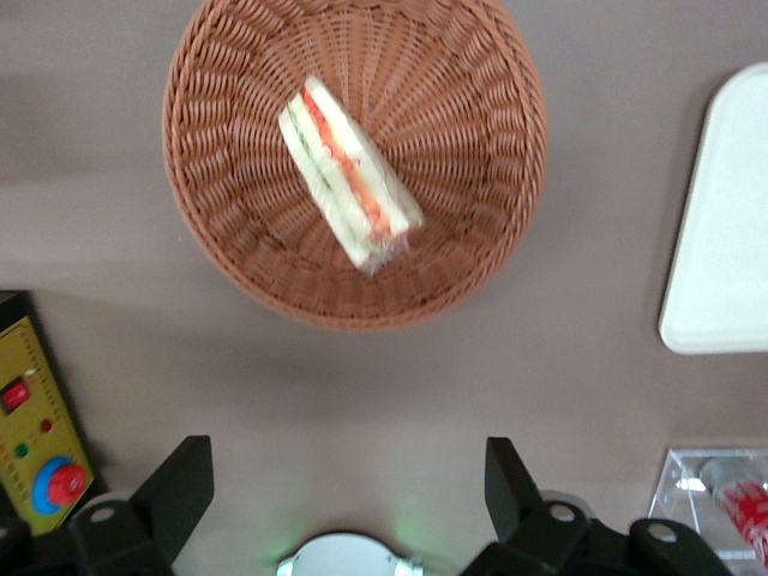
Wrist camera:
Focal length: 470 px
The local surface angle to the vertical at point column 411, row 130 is 86 degrees.
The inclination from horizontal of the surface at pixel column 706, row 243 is 0 degrees.
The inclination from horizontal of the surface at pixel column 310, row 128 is 49 degrees.
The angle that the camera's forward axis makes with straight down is 26 degrees.
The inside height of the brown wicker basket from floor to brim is 1.7in.
